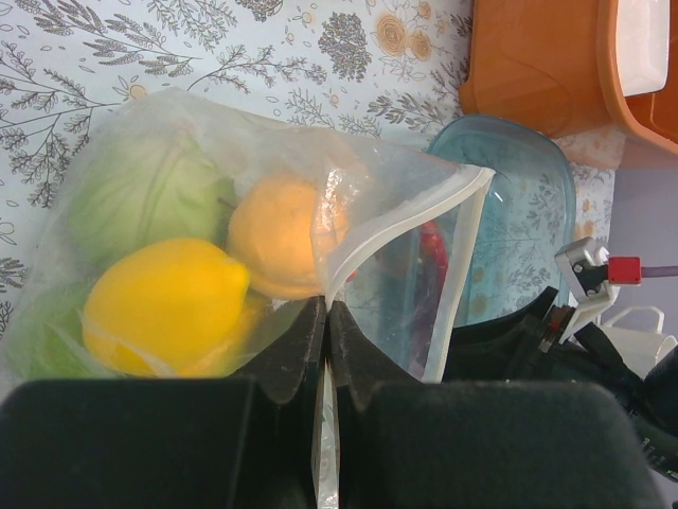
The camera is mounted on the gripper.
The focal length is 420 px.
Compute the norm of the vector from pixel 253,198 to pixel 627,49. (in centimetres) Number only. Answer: 53.0
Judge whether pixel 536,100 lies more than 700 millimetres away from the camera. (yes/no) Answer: no
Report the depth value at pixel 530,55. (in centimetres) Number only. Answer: 38.9
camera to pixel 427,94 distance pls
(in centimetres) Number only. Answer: 44.7
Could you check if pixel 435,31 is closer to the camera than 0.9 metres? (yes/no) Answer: yes
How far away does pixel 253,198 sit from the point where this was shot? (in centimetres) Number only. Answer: 25.6
